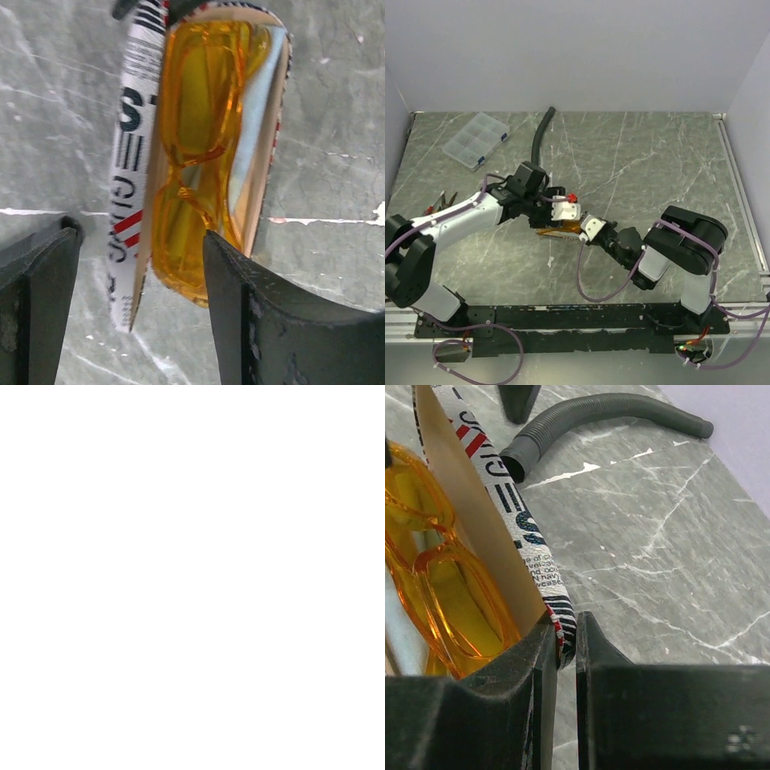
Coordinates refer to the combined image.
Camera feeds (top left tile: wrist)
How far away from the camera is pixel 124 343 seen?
254mm

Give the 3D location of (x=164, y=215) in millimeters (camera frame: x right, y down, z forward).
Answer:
(-16, 12, 186)

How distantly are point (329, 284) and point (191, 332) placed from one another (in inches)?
3.72

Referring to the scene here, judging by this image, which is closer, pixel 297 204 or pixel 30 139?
pixel 297 204

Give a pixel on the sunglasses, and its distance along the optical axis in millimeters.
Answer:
(200, 120), 185 millimeters

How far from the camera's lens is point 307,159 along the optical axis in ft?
0.639

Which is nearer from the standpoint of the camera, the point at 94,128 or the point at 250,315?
the point at 250,315

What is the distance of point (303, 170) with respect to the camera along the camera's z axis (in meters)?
0.196

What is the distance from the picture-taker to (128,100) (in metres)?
0.125

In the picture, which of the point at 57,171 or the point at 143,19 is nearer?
the point at 143,19

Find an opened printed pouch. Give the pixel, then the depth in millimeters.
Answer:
[136,96], 124 millimeters

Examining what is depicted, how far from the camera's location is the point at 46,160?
0.777 ft

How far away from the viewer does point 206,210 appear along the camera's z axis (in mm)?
190

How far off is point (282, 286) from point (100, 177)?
0.168 m

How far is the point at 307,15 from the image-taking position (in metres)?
0.180

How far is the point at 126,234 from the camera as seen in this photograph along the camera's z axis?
5.56 inches

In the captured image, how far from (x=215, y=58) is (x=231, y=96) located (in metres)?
0.021

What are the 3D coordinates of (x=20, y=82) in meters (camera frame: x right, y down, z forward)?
(-0.120, -0.076, 0.229)

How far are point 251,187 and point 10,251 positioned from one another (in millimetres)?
182
